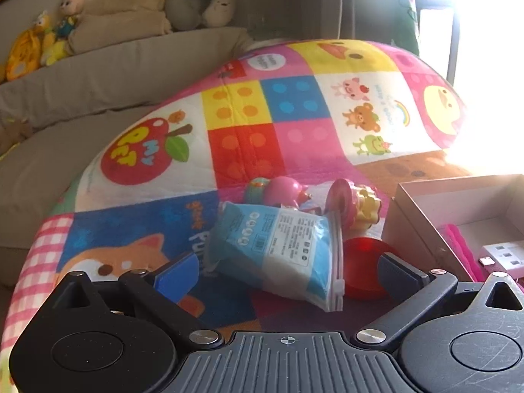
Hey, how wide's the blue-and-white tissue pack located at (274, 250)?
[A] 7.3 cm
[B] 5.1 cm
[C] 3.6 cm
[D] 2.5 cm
A
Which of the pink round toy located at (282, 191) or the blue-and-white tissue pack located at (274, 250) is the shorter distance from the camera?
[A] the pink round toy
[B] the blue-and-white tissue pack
B
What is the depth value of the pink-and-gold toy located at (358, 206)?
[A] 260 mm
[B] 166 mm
A
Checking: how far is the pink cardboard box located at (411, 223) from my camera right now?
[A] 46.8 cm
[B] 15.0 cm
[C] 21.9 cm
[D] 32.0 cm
C
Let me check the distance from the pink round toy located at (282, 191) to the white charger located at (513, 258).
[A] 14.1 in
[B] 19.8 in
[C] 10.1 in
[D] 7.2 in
C
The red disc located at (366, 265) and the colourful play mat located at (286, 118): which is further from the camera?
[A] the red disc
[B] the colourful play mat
B
